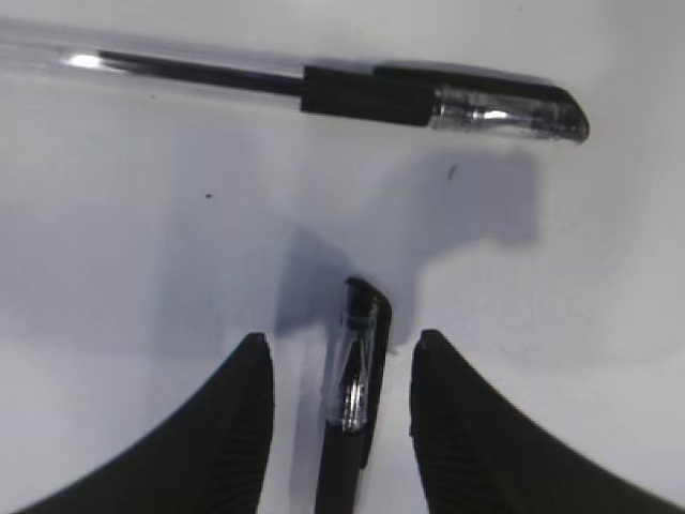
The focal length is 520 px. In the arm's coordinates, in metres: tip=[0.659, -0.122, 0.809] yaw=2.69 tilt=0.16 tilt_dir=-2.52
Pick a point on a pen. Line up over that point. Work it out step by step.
Pen: at (360, 348)
Spot straight below the gripper: (335, 328)
Offset right in the picture ≈ 0.006 m
Offset up in the picture ≈ -0.004 m
Picture right, in the arm's axes = (cos(yaw), sin(yaw)) = (cos(2.69), sin(2.69)) = (-0.900, 0.436)
Picture up, in the arm's axes = (-sin(yaw), cos(yaw)) = (-0.436, -0.900)
Move = offset right × picture right + offset up × picture up = 0.006 × (-0.900, 0.436) + (-0.004) × (-0.436, -0.900) = (-0.004, 0.006) m
New position = tip + move = (0.659, -0.122) + (-0.004, 0.006) = (0.655, -0.116) m
Length of the move = √((-0.004)² + 0.006²) = 0.007 m
Lined up to begin with (within 0.02 m)? 0.007 < 0.02, so yes
